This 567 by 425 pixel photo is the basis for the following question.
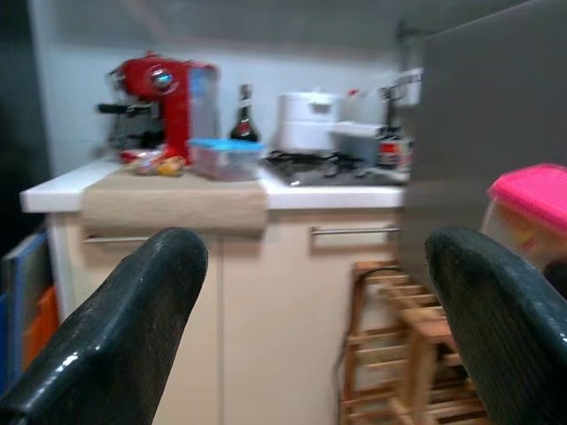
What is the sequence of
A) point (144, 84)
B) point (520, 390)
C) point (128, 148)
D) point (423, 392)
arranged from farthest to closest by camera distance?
point (128, 148)
point (144, 84)
point (423, 392)
point (520, 390)

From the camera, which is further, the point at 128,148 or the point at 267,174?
the point at 128,148

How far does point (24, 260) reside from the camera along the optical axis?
0.571 metres

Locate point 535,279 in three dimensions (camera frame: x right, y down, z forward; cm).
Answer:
(4.8, 1.2, 6.8)

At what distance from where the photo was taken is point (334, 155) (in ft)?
3.532

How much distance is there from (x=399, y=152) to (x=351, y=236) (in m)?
0.443

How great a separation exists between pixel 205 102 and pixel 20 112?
0.453 meters

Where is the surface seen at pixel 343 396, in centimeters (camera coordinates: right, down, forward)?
(14.8, 46.2, 91.4)

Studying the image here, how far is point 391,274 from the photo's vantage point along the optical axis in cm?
81.0

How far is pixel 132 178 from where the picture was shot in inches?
30.69

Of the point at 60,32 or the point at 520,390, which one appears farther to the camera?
the point at 60,32

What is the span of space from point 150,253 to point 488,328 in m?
0.072

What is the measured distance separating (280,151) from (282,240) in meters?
0.426

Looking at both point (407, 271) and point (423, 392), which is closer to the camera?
point (423, 392)

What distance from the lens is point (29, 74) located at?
37.06 inches

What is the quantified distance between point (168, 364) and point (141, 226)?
0.619 metres

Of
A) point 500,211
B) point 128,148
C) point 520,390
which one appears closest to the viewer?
point 520,390

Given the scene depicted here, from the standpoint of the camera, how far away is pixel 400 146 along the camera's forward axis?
1.116 m

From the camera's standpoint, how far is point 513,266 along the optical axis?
0.071m

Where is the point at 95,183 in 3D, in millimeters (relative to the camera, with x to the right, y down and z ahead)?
(-371, -62, 698)

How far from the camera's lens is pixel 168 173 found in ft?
2.696

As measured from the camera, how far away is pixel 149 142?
1119 millimetres

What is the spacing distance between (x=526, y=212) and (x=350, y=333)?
0.698 m
